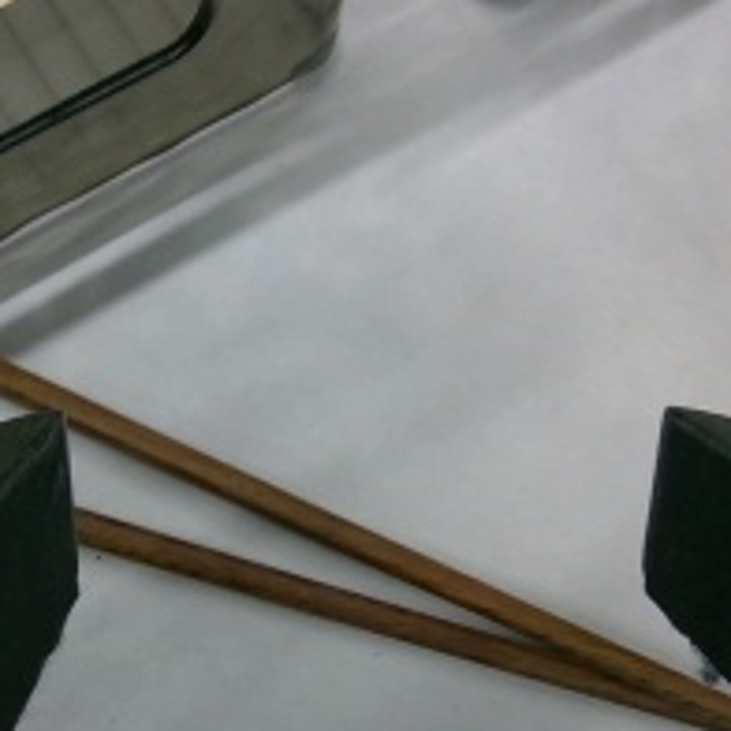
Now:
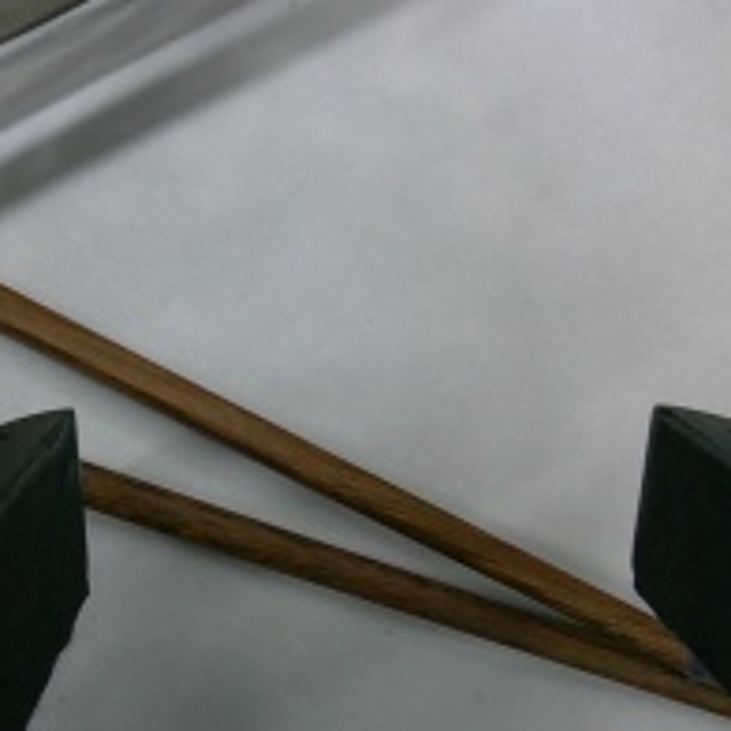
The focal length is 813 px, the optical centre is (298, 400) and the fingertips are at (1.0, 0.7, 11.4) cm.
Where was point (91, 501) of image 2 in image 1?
[134, 551]
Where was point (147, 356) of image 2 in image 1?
[176, 438]
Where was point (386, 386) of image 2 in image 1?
[364, 454]
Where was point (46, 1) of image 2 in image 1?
[93, 175]
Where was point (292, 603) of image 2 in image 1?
[296, 633]
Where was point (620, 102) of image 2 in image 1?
[538, 228]
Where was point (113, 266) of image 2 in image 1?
[149, 370]
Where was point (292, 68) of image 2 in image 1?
[282, 215]
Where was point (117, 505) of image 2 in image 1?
[155, 556]
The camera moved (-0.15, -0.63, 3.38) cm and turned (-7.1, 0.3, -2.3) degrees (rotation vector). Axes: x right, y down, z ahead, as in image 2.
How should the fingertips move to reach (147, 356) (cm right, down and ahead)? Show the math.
Same point in image 1: (176, 438)
Lens distortion: small
With the camera's turn undone = (176, 438) rotated by (7.1, -0.3, 2.3) degrees = (172, 332)
Shift in x = 172 - 147 = 25 px
Pixels from centre = 172 - 298 = -126 px
Depth = (focal length * move right - pixels from centre * move ahead) / shift = (813 * (-0.15) - (-126) * 3.38) / 25 = (-121.95 - (-425.88)) / 25 = 303.93 / 25 = 12.2 cm
Right of the camera = (x - centre x) * depth / focal length = (147 - 298) * 12.2 / 813 = -2.3 cm
Down from the camera = (y - centre y) * depth / focal length = (356 - 400) * 12.2 / 813 = -0.7 cm
Offset = (right, down, depth) - fingertips = (-2.3, -0.7, 12.2) - (1.0, 0.7, 11.4) = (-3.3, -1.4, 0.8) cm
If I closed now, would that point be between the fingertips? maybe
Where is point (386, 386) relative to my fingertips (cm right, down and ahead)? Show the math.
Same point in image 1: (364, 454)
Lens distortion: small
With the camera's turn undone = (364, 454) rotated by (7.1, -0.3, 2.3) degrees = (359, 356)
Shift in y = 356 - 386 = -30 px
Pixels from centre = 356 - 400 = -44 px
Depth = (focal length * move down - pixels from centre * move ahead) / shift = (813 * (-0.63) - (-44) * 3.38) / (-30) = (-512.19 - (-148.72)) / (-30) = -363.47 / (-30) = 12.1 cm
Right of the camera = (x - centre x) * depth / focal length = (386 - 298) * 12.1 / 813 = 1.3 cm
Down from the camera = (y - centre y) * depth / focal length = (386 - 400) * 12.1 / 813 = -0.2 cm
Offset = (right, down, depth) - fingertips = (1.3, -0.2, 12.1) - (1.0, 0.7, 11.4) = (0.3, -0.9, 0.7) cm
If I closed now, would that point be between the fingertips? maybe
